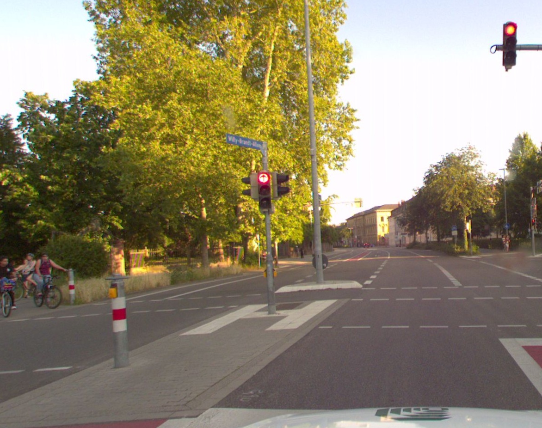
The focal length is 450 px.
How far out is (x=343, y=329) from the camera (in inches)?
302

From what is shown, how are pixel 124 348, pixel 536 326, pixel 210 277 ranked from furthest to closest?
pixel 210 277 > pixel 124 348 > pixel 536 326

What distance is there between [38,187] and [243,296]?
38736mm

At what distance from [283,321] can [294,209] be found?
1214 inches

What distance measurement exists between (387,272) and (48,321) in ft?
48.1

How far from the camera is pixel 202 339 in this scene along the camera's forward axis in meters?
8.24

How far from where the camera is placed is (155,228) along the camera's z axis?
194ft

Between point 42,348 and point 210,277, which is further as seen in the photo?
point 210,277

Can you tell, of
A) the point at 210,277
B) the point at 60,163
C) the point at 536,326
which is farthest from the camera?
the point at 60,163

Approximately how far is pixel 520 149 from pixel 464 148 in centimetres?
1359

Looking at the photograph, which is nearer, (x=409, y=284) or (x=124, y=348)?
(x=124, y=348)

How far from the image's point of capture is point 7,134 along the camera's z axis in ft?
187

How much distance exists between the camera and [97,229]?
4116cm

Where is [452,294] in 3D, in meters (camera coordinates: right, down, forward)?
(5.11, 2.25, 11.81)

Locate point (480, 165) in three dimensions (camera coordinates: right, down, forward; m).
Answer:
(20.02, -4.83, 39.87)

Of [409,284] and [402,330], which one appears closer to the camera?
[402,330]

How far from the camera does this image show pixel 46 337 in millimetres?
10821

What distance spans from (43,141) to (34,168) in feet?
11.8

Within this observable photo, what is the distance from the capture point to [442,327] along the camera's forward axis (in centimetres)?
733

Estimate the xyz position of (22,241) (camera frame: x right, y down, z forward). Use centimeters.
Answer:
(-2511, 320, 5866)

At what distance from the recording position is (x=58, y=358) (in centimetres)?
816

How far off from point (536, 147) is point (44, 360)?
5323 cm

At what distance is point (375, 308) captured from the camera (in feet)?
33.3
